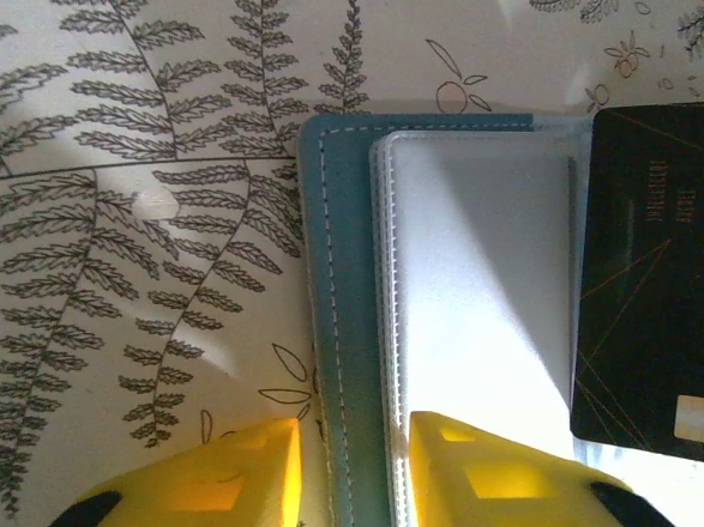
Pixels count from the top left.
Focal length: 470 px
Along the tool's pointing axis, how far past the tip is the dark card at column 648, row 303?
1.0 in

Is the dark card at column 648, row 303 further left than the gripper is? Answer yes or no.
no

